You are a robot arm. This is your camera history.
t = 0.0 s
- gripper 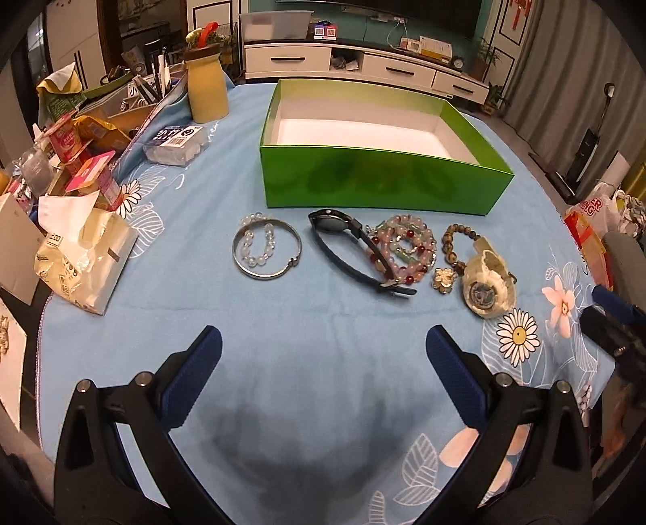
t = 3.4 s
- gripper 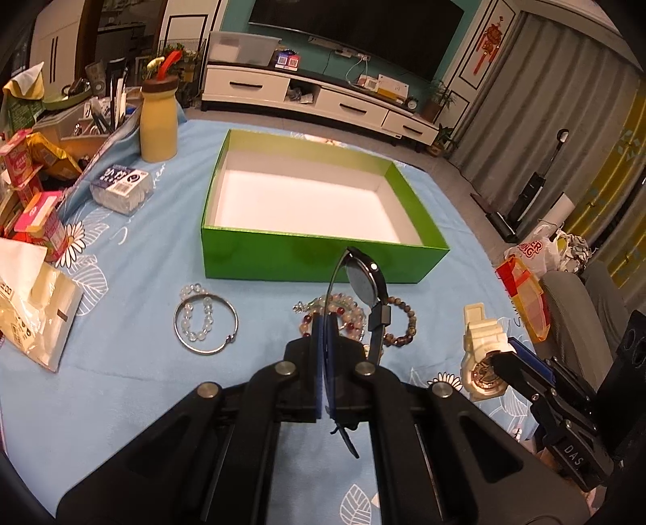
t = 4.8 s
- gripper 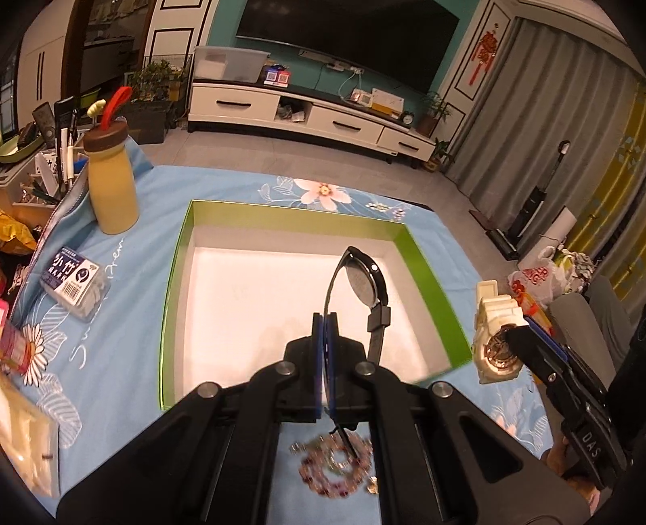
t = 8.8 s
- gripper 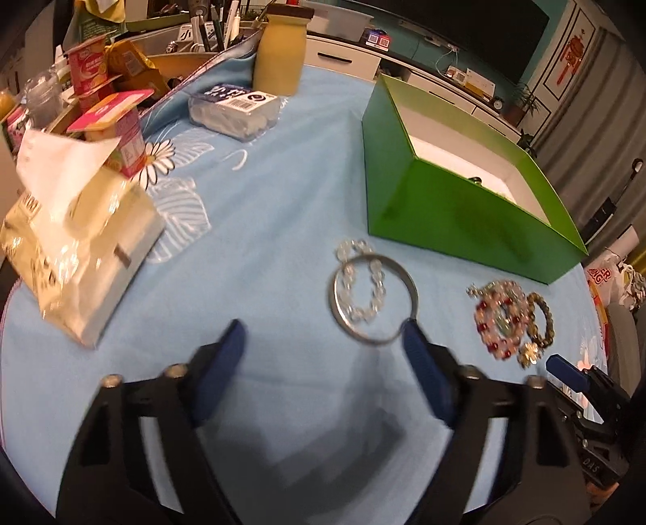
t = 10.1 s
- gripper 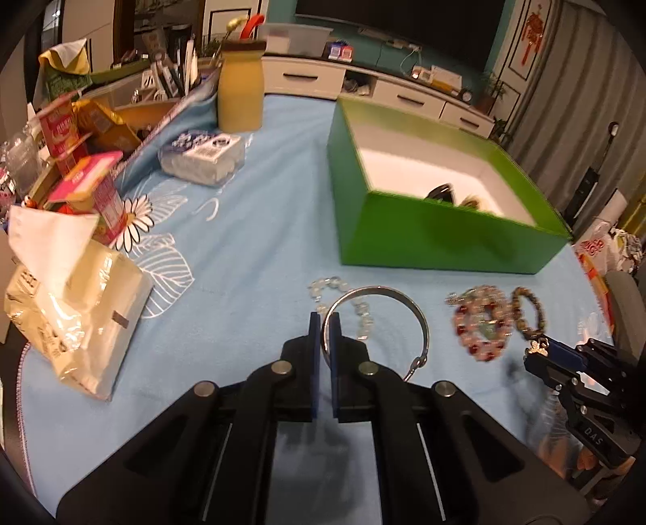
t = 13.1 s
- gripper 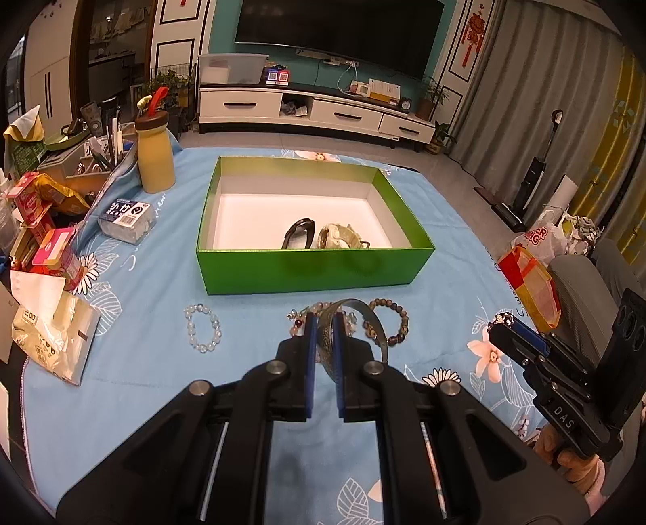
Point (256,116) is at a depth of 1580 millimetres.
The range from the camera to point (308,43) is 1415 millimetres.
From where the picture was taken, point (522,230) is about 1651 millimetres away.
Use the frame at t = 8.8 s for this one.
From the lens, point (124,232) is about 100 millimetres away.
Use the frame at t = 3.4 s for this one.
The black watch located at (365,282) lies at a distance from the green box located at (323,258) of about 115 millimetres.
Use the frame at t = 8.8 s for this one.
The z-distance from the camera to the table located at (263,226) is 163 millimetres.
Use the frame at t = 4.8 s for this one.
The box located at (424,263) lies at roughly 291 millimetres from the camera.
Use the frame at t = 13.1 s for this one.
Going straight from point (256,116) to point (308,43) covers 765 millimetres.
